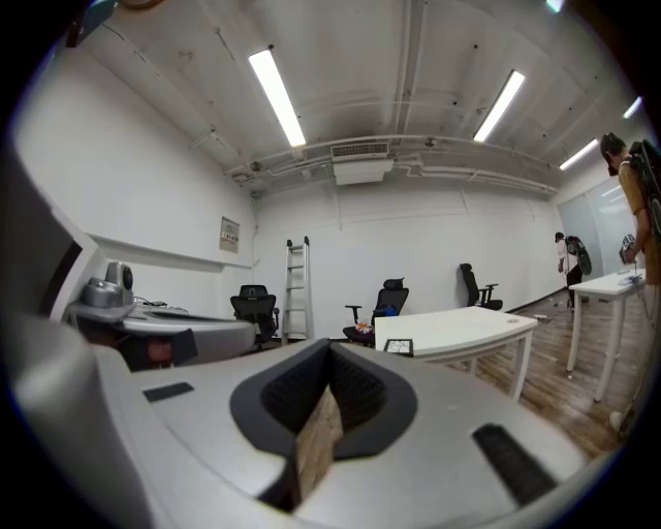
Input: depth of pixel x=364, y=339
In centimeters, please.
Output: 151.6 centimeters
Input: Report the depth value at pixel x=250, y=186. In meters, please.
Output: 2.763 meters
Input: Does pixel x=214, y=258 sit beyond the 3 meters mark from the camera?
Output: No
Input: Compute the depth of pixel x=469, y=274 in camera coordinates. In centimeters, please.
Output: 211.8 centimeters
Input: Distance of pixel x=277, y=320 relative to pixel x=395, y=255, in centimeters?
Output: 215.8 centimeters
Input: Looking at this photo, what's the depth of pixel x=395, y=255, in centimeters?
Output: 254.6 centimeters
